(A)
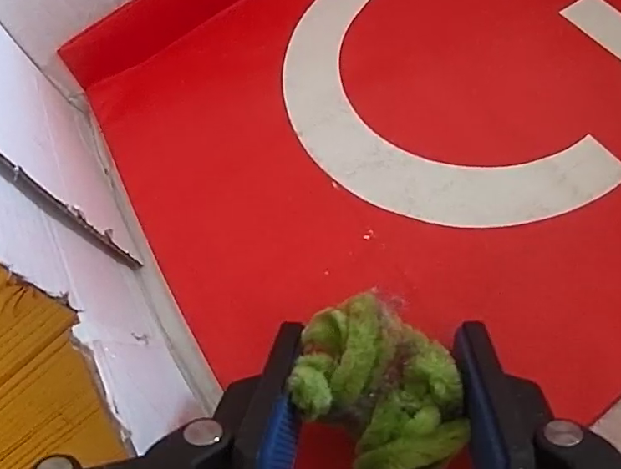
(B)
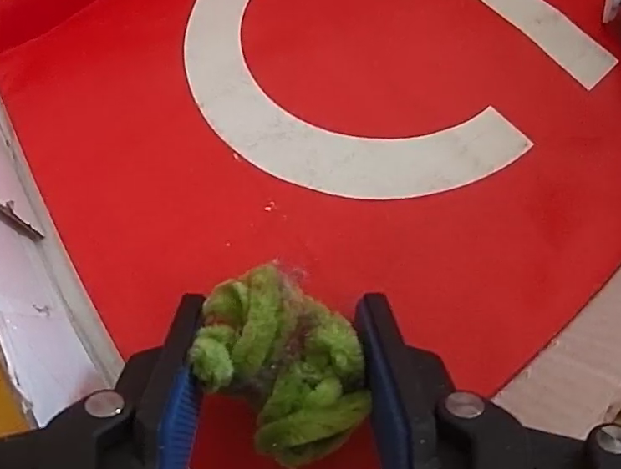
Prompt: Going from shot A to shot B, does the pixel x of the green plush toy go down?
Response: Yes.

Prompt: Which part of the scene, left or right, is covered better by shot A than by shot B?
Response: Left.

